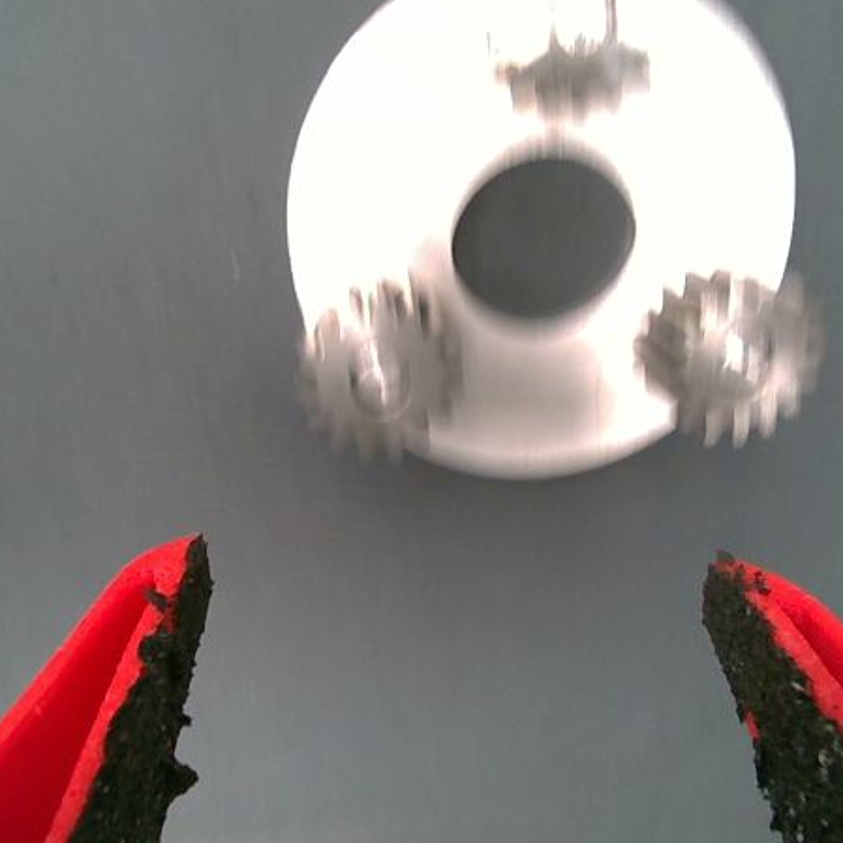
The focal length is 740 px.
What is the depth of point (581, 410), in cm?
22.0
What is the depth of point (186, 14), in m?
0.181
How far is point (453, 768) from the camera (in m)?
0.285
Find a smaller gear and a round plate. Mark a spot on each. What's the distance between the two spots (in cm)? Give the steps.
Smaller gear: pixel (735, 346), depth ~ 18.3 cm
Round plate: pixel (412, 121), depth ~ 18.8 cm
Offset across the image ~ 9.9 cm
Depth offset = 18.8 - 18.3 = 0.5 cm
Distance = sqrt(offset across the image**2 + depth offset**2) = sqrt(9.9**2 + 0.5**2) = 9.9 cm
